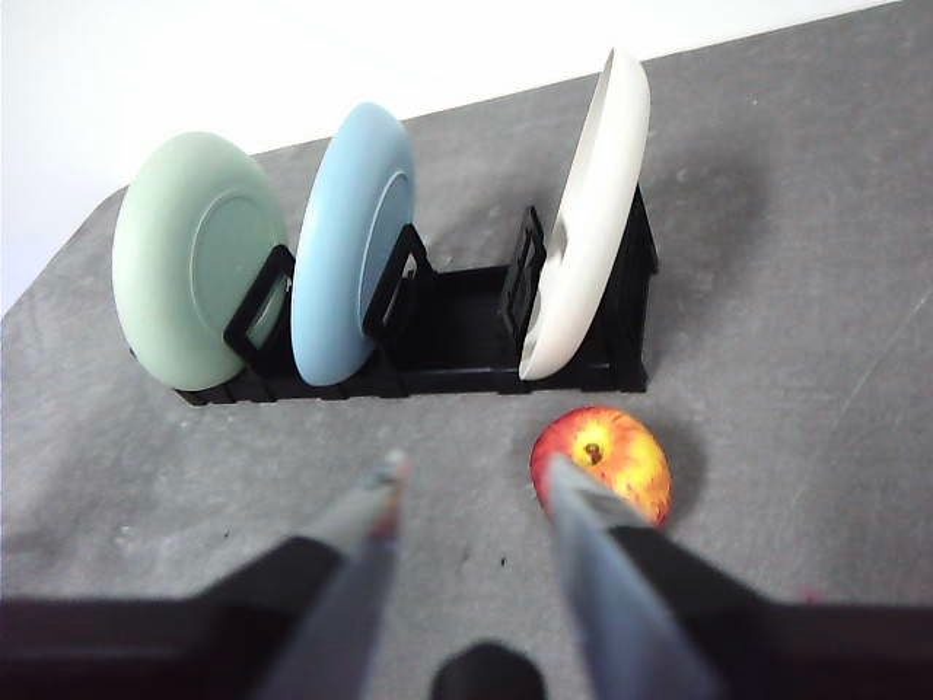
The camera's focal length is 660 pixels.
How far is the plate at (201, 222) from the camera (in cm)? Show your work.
Physical size: about 17.9 cm
Edge pixels: (152, 374), (230, 144)
Apparent size = sqrt((230 - 152)^2 + (374 - 144)^2) = 243 px
Depth = focal length * physical size / apparent size = 660 * 17.9 / 243 = 48.6 cm
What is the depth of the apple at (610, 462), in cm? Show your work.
Physical size: about 6.9 cm
Edge pixels: (531, 453), (668, 470)
Apparent size = sqrt((668 - 531)^2 + (470 - 453)^2) = 138 px
Depth = focal length * physical size / apparent size = 660 * 6.9 / 138 = 33.0 cm
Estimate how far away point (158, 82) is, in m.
0.827
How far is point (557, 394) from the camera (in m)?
0.443
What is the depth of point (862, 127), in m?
0.492
